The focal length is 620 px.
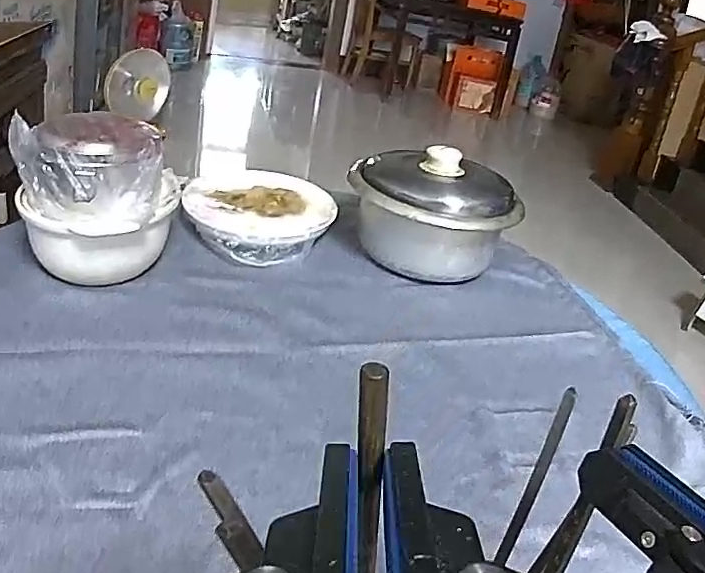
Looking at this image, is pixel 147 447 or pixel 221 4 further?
pixel 221 4

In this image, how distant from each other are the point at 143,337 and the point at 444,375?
0.941ft

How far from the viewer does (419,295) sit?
0.701 metres

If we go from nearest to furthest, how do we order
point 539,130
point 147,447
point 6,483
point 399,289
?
point 6,483
point 147,447
point 399,289
point 539,130

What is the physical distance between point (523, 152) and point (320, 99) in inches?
51.67

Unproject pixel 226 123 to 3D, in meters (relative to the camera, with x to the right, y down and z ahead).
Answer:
(-0.660, -0.856, 3.101)

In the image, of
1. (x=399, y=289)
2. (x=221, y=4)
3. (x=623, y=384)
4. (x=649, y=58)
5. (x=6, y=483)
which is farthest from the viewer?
(x=221, y=4)

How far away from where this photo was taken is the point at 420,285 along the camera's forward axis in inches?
28.22

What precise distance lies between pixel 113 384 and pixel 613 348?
0.539 metres

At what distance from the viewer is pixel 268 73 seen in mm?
4217

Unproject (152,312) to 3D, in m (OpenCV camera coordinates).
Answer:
(-0.197, 0.025, 0.583)

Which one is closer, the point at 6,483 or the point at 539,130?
the point at 6,483

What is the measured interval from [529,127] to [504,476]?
4.083m

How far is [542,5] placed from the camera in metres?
4.573

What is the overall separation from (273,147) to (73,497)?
2640mm

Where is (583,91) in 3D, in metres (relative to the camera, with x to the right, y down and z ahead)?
(1.895, -1.616, 4.633)

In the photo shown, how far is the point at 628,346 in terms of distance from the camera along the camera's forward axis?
68.5cm

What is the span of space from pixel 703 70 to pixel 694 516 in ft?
11.495

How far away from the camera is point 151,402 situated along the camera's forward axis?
0.479m

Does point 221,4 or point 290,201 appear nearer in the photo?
point 290,201

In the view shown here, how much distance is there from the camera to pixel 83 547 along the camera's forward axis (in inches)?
13.75

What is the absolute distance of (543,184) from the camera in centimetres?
309.0

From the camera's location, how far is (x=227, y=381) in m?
0.519
